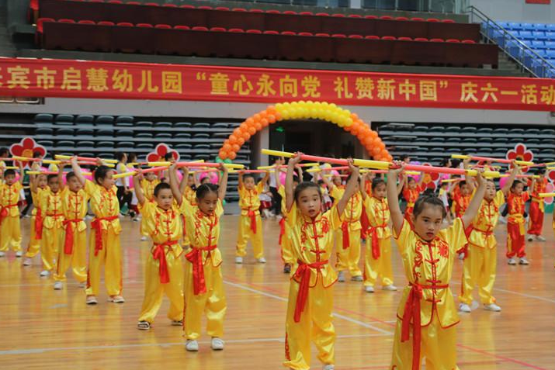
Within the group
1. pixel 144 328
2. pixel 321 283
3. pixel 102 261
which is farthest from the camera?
pixel 102 261

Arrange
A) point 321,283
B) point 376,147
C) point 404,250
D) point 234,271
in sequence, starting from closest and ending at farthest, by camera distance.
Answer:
point 404,250
point 321,283
point 234,271
point 376,147

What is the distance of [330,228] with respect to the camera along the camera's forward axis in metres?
6.53

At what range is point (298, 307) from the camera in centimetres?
627

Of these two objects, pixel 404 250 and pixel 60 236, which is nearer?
pixel 404 250

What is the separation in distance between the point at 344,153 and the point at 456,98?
4024 millimetres

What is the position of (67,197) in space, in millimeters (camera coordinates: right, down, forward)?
(-2540, 151, 10709)

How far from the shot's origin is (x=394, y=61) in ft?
79.8

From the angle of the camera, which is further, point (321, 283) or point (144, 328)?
point (144, 328)

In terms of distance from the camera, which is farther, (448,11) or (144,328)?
(448,11)

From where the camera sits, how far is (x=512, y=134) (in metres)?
24.1

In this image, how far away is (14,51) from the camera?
22665mm

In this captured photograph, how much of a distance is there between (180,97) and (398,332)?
56.0ft

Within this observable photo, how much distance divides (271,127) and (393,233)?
19.6m

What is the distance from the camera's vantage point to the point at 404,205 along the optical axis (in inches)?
864

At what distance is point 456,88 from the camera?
23031 millimetres

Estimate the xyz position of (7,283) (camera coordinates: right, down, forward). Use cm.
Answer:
(-355, 130, 1161)

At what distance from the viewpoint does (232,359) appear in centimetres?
714

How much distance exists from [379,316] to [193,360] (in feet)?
9.31

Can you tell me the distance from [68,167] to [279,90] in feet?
19.1

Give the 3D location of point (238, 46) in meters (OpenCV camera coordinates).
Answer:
(-1.02, -3.65, 23.25)

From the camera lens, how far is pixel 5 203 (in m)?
14.8

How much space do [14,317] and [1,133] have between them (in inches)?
524
